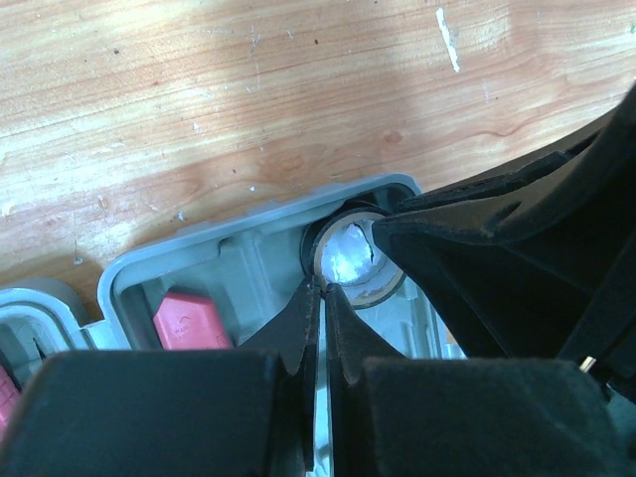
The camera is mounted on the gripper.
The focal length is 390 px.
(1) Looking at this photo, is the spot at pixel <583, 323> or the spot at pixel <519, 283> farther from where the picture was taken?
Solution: spot at pixel <519, 283>
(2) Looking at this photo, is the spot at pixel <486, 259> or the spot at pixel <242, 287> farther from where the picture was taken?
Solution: spot at pixel <242, 287>
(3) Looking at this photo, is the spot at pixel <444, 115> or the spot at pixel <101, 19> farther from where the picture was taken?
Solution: spot at pixel <444, 115>
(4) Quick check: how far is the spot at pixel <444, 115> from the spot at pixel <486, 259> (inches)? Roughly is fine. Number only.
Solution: 4
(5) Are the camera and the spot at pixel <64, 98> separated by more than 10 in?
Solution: No.
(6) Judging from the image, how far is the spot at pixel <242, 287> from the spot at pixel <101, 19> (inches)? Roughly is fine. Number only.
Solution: 4
